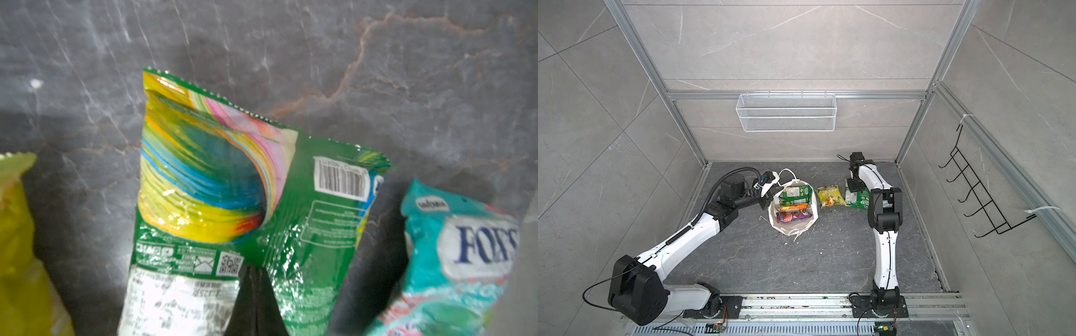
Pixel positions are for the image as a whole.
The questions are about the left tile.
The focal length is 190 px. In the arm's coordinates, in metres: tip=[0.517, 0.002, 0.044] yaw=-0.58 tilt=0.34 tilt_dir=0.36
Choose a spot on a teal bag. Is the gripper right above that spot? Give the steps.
Teal bag: at (460, 262)
Where the gripper would land: (246, 241)
Offset right in the image ≈ 0.120 m
Offset up in the image ≈ -0.004 m
Image right, in the arm's axes = (cos(yaw), sin(yaw)) = (cos(-0.58), sin(-0.58)) = (0.836, -0.548)
Image up, in the arm's axes = (-sin(yaw), cos(yaw)) = (0.548, 0.836)
Move = offset right × image right + offset up × image up = 0.120 × (0.836, -0.548) + (-0.004) × (0.548, 0.836) = (0.098, -0.069) m
Goal = tip + move = (0.517, 0.002) + (0.098, -0.069) = (0.615, -0.067) m
Length of the move = √(0.098² + (-0.069)²) = 0.120 m
Lined up (within 0.02 m)? 0.120 ≥ 0.02, so no
